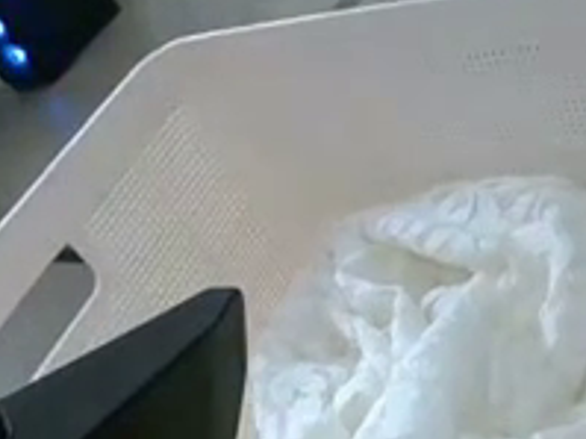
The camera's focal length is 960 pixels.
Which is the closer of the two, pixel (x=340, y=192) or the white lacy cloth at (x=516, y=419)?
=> Depth-wise, of pixel (x=340, y=192) and the white lacy cloth at (x=516, y=419), the nearer is the white lacy cloth at (x=516, y=419).
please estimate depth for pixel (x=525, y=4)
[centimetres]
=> Relative to the camera, pixel (x=525, y=4) sits at a depth of 38 centimetres.
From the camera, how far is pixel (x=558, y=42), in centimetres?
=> From the look of it, pixel (x=558, y=42) is 38 centimetres from the camera.
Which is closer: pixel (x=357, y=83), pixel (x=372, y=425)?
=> Between pixel (x=372, y=425) and pixel (x=357, y=83), the nearer to the camera turns out to be pixel (x=372, y=425).
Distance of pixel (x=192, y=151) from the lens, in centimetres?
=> The range from the camera to pixel (x=192, y=151) is 47 centimetres.
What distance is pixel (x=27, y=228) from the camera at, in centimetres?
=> From the lens, pixel (x=27, y=228) is about 41 centimetres away.
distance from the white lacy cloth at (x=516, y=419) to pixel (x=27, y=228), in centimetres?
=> Going straight from the white lacy cloth at (x=516, y=419) to pixel (x=27, y=228) covers 21 centimetres.
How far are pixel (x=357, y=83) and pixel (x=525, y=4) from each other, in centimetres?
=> Straight-line distance, pixel (x=357, y=83) to pixel (x=525, y=4): 10 centimetres.
